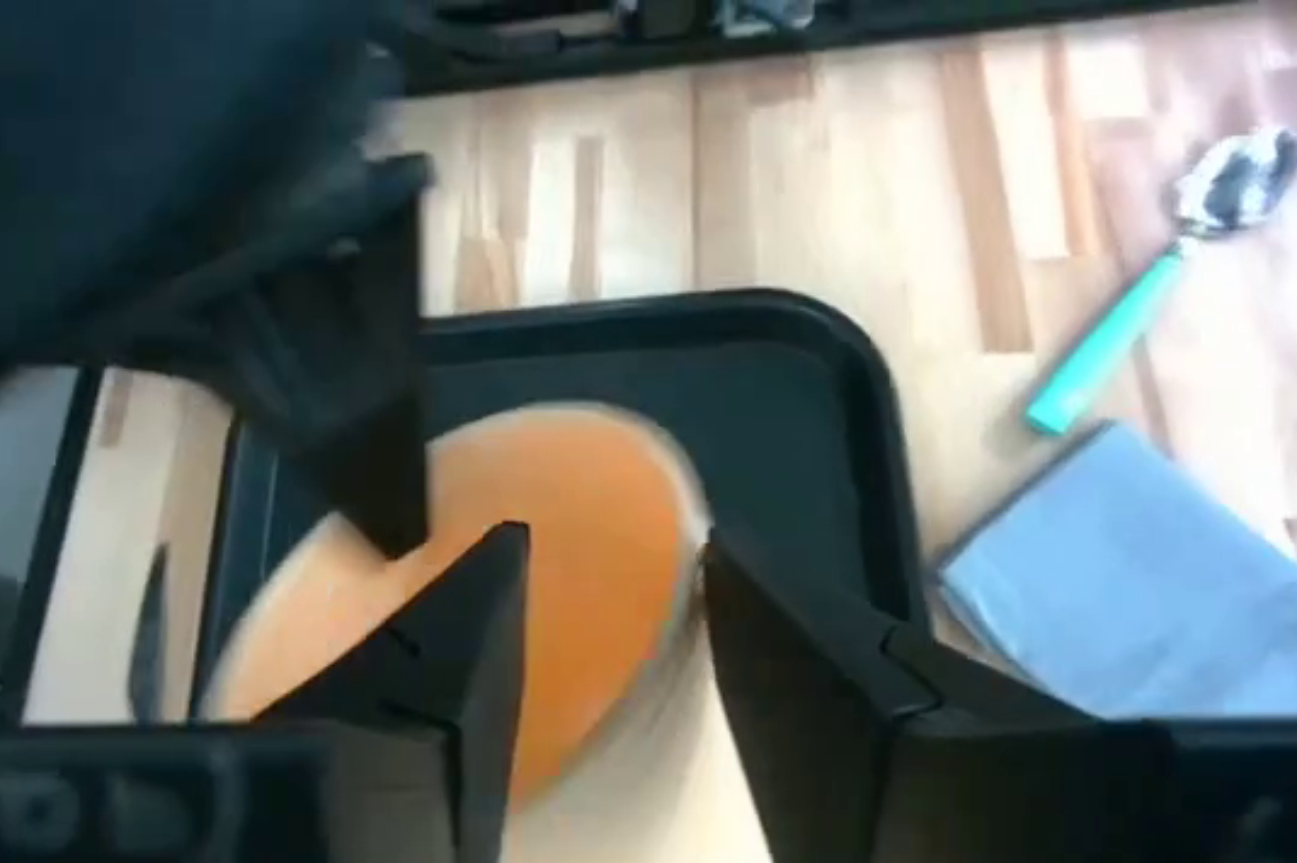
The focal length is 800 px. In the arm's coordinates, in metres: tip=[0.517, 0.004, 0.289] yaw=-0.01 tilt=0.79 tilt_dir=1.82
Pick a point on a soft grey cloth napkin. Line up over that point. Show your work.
Soft grey cloth napkin: pixel (1143, 607)
Spot straight below the gripper: (732, 705)
Error right in the picture ≈ 0.178 m
Error up in the picture ≈ 0.038 m
Picture right, in the arm's axes = (cos(yaw), sin(yaw)) = (cos(-0.01), sin(-0.01)) = (1.000, -0.010)
Picture up, in the arm's axes = (-sin(yaw), cos(yaw)) = (0.010, 1.000)
Move = error right × picture right + error up × picture up = 0.178 × (1.000, -0.010) + 0.038 × (0.010, 1.000) = (0.178, 0.036) m
Goal = tip + move = (0.517, 0.004) + (0.178, 0.036) = (0.695, 0.040) m
Length of the move = √(0.178² + 0.036²) = 0.182 m
Lined up already (within 0.02 m)? 0.182 ≥ 0.02, so no
